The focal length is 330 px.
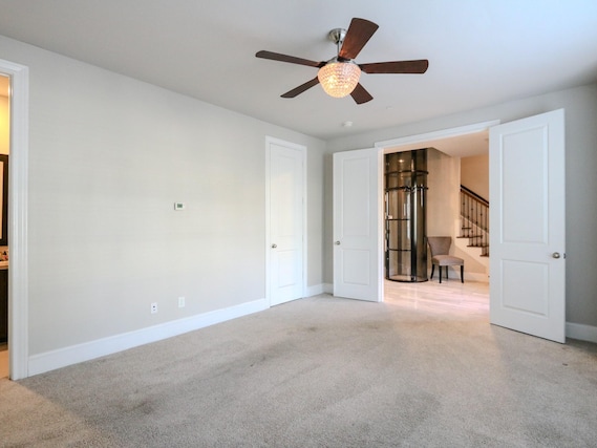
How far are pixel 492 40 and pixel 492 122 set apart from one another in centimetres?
166

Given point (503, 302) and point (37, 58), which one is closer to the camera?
point (37, 58)

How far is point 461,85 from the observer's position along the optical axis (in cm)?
333

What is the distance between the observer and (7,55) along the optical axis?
8.61ft

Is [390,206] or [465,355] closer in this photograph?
[465,355]

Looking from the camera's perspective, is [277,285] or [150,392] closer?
[150,392]

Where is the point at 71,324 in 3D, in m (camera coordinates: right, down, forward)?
(-1.93, 0.86, 2.91)

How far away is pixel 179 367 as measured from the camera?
9.17ft

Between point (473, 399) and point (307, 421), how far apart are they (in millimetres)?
1141

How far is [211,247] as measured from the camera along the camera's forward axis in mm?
3965

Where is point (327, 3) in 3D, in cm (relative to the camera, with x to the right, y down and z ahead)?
(19, -140, 211)

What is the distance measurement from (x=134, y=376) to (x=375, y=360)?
1956mm

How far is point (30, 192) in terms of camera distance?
8.87ft

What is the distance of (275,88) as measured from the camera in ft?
11.3

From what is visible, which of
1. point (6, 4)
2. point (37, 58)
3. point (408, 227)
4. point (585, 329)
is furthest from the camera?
point (408, 227)

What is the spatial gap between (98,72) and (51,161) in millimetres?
916

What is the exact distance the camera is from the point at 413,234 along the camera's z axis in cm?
674

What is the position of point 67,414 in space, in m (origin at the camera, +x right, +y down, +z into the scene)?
(-1.44, 1.19, 2.14)

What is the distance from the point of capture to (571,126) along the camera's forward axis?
11.1ft

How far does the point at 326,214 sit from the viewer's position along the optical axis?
5.66m

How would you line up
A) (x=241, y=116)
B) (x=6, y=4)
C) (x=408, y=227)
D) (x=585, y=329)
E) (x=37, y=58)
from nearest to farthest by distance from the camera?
(x=6, y=4), (x=37, y=58), (x=585, y=329), (x=241, y=116), (x=408, y=227)

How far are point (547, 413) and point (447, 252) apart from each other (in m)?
5.46

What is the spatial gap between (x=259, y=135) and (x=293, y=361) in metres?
2.98
